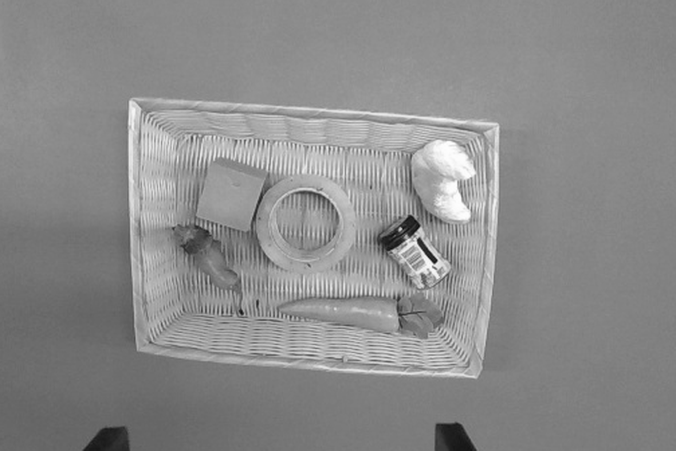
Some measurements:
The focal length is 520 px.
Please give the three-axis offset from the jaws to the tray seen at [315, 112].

Right by 12 millimetres, up by 152 millimetres, forward by 396 millimetres

